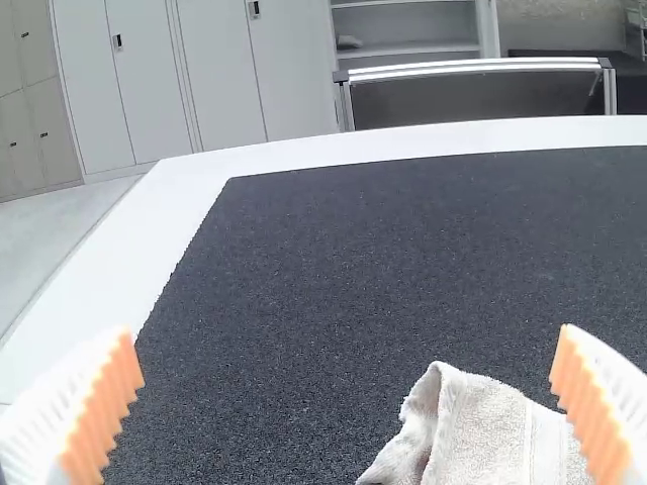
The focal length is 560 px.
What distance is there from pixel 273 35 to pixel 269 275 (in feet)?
9.862

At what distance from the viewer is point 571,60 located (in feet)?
4.575

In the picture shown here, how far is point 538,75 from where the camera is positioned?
4.468 ft

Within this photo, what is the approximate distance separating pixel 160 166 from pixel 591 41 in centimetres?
368.0

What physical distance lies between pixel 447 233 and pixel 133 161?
344.7cm

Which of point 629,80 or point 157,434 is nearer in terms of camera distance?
point 157,434

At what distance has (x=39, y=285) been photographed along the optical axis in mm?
2375

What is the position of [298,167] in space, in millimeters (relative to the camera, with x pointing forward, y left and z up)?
(902, 88, 139)

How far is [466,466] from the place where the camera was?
11.05 inches

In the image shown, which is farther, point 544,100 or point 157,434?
point 544,100

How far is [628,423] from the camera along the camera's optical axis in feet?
0.239

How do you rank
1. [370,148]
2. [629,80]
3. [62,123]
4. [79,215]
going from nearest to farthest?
[370,148] → [629,80] → [79,215] → [62,123]

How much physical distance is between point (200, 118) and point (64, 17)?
1.347 meters

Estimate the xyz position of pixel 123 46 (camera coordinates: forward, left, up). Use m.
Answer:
(3.201, 1.533, 1.376)

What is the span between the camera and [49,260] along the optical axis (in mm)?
2645

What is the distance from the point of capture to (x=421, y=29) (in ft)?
11.416

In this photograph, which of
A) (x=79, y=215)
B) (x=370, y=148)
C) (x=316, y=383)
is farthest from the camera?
(x=79, y=215)

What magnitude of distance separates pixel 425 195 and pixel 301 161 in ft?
0.935

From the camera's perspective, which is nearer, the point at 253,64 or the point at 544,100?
the point at 544,100

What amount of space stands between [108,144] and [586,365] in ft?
12.921

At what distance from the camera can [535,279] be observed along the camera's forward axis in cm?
51.1

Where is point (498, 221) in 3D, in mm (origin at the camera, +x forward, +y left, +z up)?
(634, -171, 36)

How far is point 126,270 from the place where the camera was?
638 millimetres
